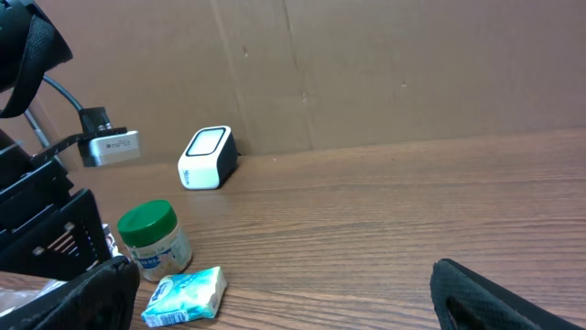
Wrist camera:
**Identify whether the small teal packet at pixel (186, 298) is left or right of the gripper in the image.**
left

**Is the green-lidded jar at pixel (156, 239) less than 20 centimetres from where the fingers end? Yes or no?**
no

**In the approach direction, what's the distance between the fingertips and the small teal packet at pixel (186, 298)? Round it. Spell it out.**
fourteen centimetres

**Is it an upward or downward move in the gripper's image to point at the small teal packet at pixel (186, 298)?**
down

